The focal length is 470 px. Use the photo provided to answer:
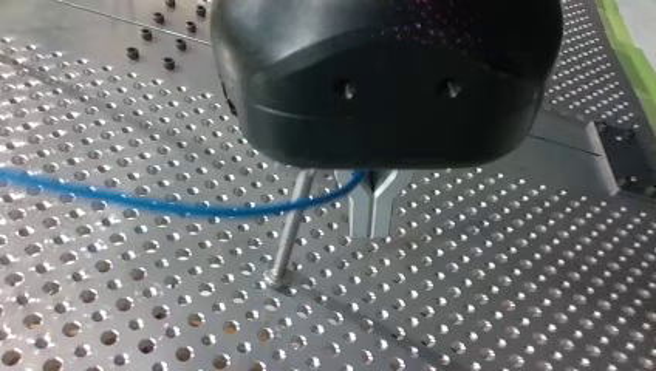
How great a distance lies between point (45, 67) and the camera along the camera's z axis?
1.195 ft

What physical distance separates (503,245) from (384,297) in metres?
0.114

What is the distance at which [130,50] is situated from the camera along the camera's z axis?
0.396 m

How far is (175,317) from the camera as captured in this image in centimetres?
26.3

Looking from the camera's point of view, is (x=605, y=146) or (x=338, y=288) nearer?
(x=338, y=288)

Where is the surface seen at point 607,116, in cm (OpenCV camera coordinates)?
(30.2, -9.2, 51.9)

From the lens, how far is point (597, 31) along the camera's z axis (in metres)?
0.658

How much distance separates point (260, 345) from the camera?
0.863 feet

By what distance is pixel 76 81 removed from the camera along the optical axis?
0.362m

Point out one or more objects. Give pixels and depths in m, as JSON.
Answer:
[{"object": "slim metal post", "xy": [290, 232], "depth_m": 0.256}]

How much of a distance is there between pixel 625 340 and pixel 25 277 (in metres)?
0.382

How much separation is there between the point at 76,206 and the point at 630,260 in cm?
41.1

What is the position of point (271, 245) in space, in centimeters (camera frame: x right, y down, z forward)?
(-4.0, 2.9, 30.7)

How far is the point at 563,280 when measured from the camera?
1.141 feet

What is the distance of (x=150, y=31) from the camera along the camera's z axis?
1.363 ft

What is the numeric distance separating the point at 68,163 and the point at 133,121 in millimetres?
58

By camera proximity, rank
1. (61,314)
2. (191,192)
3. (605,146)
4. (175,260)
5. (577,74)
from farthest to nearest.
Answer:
(577,74)
(605,146)
(191,192)
(175,260)
(61,314)

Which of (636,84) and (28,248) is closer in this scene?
(28,248)
